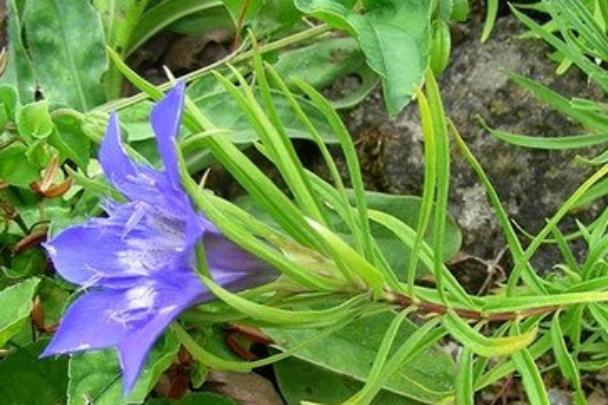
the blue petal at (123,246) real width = 0.4in
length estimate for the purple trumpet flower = 1.8in
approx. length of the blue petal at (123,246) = 0.9in
